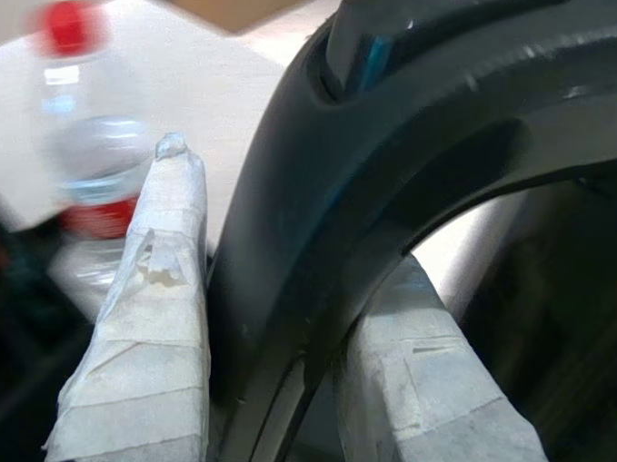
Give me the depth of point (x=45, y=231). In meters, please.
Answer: 0.445m
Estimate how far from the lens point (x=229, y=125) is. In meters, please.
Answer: 0.582m
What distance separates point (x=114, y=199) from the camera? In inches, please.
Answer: 14.8in
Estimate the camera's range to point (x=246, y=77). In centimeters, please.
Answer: 65.2cm
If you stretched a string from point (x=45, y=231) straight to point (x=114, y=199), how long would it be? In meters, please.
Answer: 0.110m
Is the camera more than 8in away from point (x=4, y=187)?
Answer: Yes
